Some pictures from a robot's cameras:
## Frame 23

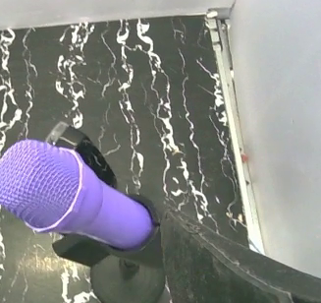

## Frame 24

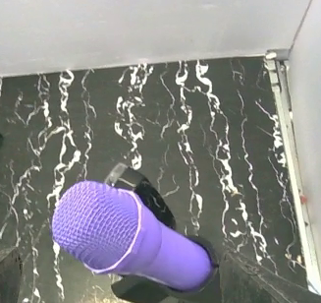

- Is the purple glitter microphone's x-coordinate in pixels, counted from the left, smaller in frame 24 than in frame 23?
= no
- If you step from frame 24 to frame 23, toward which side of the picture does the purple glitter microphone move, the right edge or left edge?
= left edge
